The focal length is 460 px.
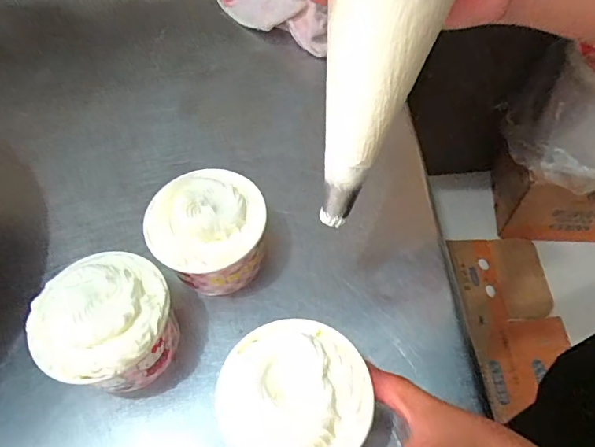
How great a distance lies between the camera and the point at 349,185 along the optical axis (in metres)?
0.249

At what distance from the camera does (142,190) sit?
1.296 feet

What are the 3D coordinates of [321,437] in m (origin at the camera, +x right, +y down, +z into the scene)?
(0.012, 0.103, 0.225)

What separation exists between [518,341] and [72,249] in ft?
3.466

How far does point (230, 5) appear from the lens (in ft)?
1.710

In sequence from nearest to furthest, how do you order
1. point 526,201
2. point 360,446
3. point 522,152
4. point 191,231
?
point 360,446 → point 191,231 → point 522,152 → point 526,201

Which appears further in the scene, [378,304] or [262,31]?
[262,31]

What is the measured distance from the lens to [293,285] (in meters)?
0.334

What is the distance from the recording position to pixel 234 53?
0.489 meters

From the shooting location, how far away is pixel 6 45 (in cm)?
50.5

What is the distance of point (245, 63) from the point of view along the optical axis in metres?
0.482

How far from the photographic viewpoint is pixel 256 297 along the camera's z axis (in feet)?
1.089

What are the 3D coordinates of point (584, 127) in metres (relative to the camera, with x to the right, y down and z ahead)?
(0.586, -0.197, 0.950)

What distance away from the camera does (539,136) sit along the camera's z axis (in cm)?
99.9

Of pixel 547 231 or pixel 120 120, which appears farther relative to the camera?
pixel 547 231

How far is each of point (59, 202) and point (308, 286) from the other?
0.232 m

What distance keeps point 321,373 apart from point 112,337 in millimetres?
115

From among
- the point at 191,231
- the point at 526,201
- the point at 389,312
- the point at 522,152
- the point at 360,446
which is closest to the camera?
the point at 360,446

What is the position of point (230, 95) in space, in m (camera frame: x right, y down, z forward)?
(-0.067, -0.128, 0.465)

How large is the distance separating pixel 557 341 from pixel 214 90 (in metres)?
1.031

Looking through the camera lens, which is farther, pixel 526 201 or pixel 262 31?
pixel 526 201

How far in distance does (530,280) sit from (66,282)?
118.0cm

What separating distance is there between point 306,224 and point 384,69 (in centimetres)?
16.8
